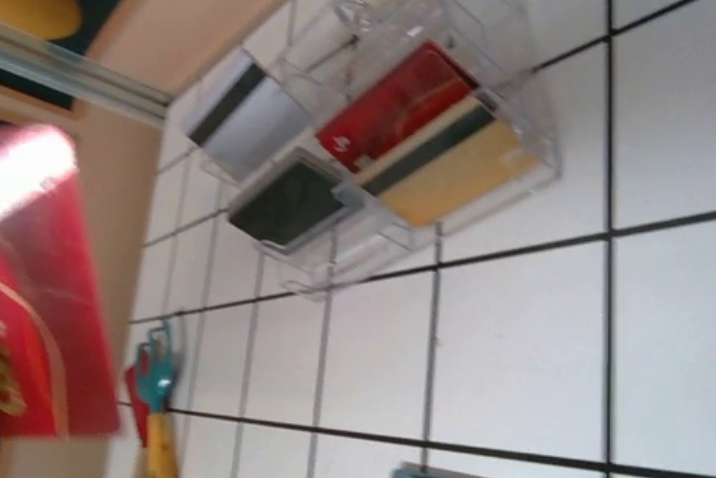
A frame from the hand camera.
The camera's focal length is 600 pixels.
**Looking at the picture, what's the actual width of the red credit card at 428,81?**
Approximately 1.2 inches

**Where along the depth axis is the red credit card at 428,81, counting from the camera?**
Approximately 11.3 inches

